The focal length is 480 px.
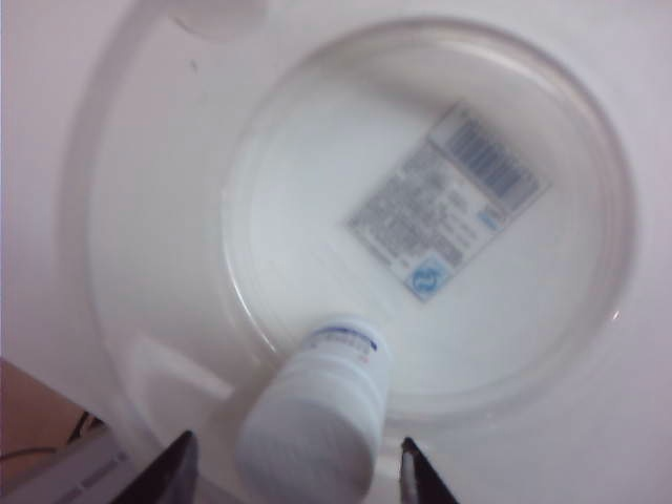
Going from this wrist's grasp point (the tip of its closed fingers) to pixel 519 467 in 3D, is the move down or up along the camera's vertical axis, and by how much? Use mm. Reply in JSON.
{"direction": "down", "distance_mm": 42}

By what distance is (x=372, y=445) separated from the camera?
111 millimetres

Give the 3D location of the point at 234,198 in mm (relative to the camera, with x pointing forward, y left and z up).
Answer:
(178, 40, 19)

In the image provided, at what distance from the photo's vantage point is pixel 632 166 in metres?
0.157

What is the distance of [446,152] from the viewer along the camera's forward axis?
164mm

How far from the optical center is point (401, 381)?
0.581ft

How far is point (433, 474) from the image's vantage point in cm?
8.5

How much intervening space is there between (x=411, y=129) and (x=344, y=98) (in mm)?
26

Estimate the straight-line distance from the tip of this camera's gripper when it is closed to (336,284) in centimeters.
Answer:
8.3

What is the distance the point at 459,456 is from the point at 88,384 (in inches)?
5.91

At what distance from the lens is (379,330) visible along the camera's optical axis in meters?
0.174

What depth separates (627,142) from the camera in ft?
0.513

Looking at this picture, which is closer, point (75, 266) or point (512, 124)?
point (512, 124)

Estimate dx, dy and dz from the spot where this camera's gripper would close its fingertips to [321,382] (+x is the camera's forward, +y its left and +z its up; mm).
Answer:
(23, -4, 4)

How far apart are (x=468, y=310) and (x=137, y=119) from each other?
0.141 metres

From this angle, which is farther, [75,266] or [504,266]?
[75,266]

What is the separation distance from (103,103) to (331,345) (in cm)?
12.7

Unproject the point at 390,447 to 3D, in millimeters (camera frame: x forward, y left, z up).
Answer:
(182, -18, -75)

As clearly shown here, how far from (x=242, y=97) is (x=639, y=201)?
0.461 feet

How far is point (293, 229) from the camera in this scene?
175 mm

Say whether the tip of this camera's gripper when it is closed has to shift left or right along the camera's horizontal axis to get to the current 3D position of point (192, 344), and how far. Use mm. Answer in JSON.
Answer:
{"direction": "left", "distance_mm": 50}

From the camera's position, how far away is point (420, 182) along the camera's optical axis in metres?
0.166

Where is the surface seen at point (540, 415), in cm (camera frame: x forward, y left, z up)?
(17.2, -7.1, -5.9)

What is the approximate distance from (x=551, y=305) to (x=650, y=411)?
0.051m
